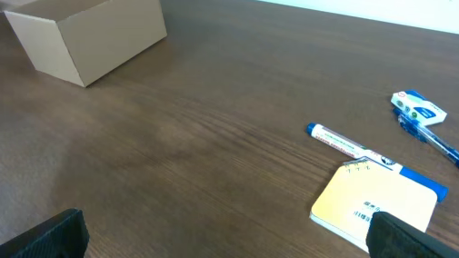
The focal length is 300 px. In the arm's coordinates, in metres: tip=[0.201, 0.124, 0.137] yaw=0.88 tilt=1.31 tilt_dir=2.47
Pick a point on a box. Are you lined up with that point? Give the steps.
Box: at (84, 15)
Spot straight below the gripper: below the picture
Offset right in the picture ~ -0.208 m
Offset up in the picture ~ 0.347 m
Picture right, in the arm's axes = (cos(yaw), sin(yaw)) = (cos(0.88), sin(0.88)) = (0.637, 0.771)
Picture up, in the arm's axes = (-sin(yaw), cos(yaw)) = (-0.771, 0.637)
Move = offset right * picture right + offset up * picture up = -0.208 * (0.637, 0.771) + 0.347 * (-0.771, 0.637) = (-0.400, 0.061) m
Goal = tip + move = (0.201, 0.124) + (-0.400, 0.061) = (-0.199, 0.185) m
Length of the move = sqrt((-0.400)**2 + 0.061**2) = 0.405 m
Lined up (within 0.02 m)? 0.405 >= 0.02, so no
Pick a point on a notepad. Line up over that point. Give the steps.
Notepad: at (367, 189)
Spot straight below the gripper: below the picture
Offset right in the picture ~ 0.112 m
Offset up in the picture ~ 0.108 m
Picture right, in the arm's axes = (cos(yaw), sin(yaw)) = (cos(0.88), sin(0.88)) = (0.637, 0.771)
Picture up, in the arm's axes = (-sin(yaw), cos(yaw)) = (-0.771, 0.637)
Move = offset right * picture right + offset up * picture up = 0.112 * (0.637, 0.771) + 0.108 * (-0.771, 0.637) = (-0.012, 0.155) m
Goal = tip + move = (0.201, 0.124) + (-0.012, 0.155) = (0.189, 0.279) m
Length of the move = sqrt((-0.012)**2 + 0.155**2) = 0.155 m
Lined up already (within 0.02 m)? 0.155 >= 0.02, so no
